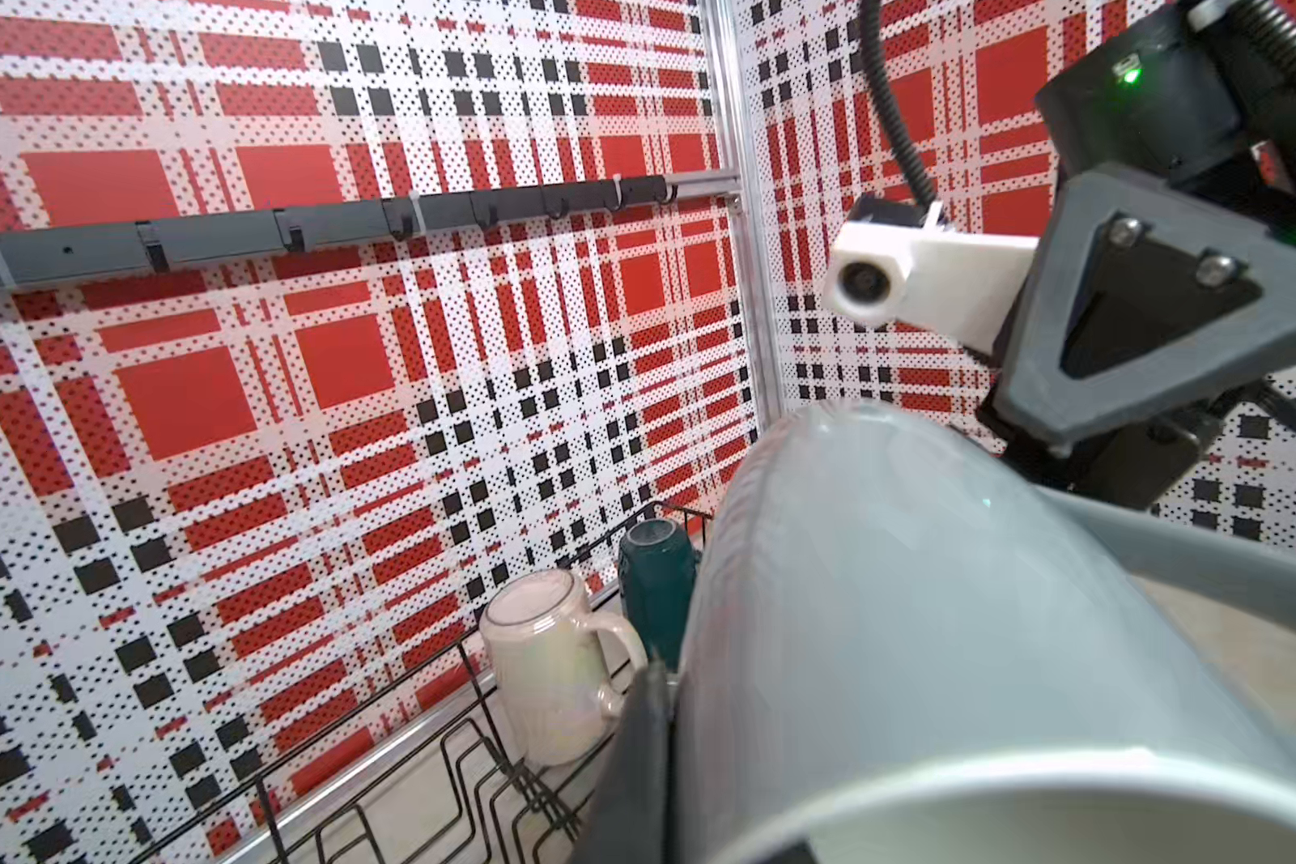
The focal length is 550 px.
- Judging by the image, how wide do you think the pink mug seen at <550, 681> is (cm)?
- Best guess: 11.5 cm.
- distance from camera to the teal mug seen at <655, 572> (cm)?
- Looks like 49.2 cm.
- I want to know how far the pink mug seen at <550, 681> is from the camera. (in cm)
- The depth is 41.7 cm.
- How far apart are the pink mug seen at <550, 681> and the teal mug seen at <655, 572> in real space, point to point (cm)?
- ~12.0 cm
